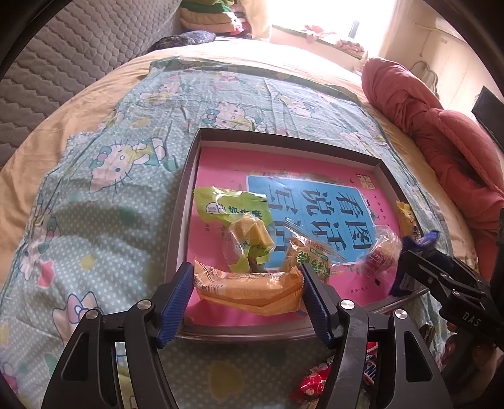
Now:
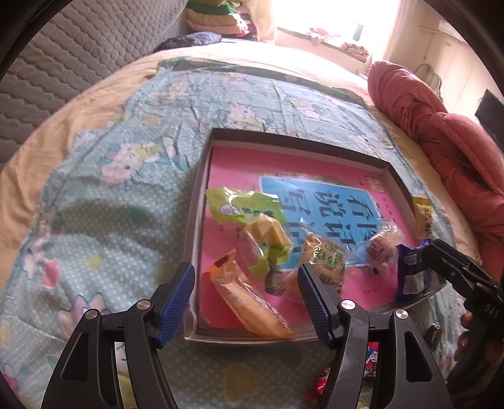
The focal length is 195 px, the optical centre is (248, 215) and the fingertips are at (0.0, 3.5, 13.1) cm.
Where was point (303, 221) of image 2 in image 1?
[289, 219]
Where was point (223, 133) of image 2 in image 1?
[211, 133]
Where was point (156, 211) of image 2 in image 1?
[144, 212]
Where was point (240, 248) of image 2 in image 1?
[223, 247]
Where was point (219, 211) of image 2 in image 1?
[205, 210]
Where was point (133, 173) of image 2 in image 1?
[122, 175]
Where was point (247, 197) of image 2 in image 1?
[234, 196]
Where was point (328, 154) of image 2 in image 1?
[317, 152]
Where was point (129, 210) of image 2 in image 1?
[118, 212]
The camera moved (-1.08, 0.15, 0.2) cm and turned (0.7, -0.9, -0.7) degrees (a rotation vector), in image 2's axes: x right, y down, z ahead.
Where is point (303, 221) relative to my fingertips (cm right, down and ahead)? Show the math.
Match in image 1: (289, 219)
Lens distortion: small
Without the rotation = (289, 219) rotated by (-0.7, 0.9, 0.7) degrees = (292, 222)
Parallax in x = 292 − 303 = -11 px
Pixels from centre = 292 − 248 = 44 px
Depth = (focal length × move right − pixels from centre × move ahead) / parallax = (195 × (-1.08) − 44 × 0.2) / (-11) = (-210.6 − 8.8) / (-11) = -219.4 / (-11) = 19.9 cm
Right of the camera ≈ 5.9 cm
Down from the camera ≈ 0.6 cm
Offset = (right, down, depth) − fingertips = (5.9, 0.6, 19.9) − (0.0, 3.5, 13.1) = (5.9, -2.9, 6.8) cm
Between the fingers? no
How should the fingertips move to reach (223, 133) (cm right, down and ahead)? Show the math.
Match in image 1: (211, 133)
Lens distortion: small
Without the rotation = (211, 133) rotated by (-0.7, 0.9, 0.7) degrees = (215, 136)
Parallax in x = 215 − 223 = -8 px, too small to triangulate
Depth ≈ 22.7 cm
Right of the camera ≈ -3.0 cm
Down from the camera ≈ -10.3 cm
Offset = (right, down, depth) − fingertips = (-3.0, -10.3, 22.7) − (0.0, 3.5, 13.1) = (-3.0, -13.8, 9.6) cm
Between the fingers? no
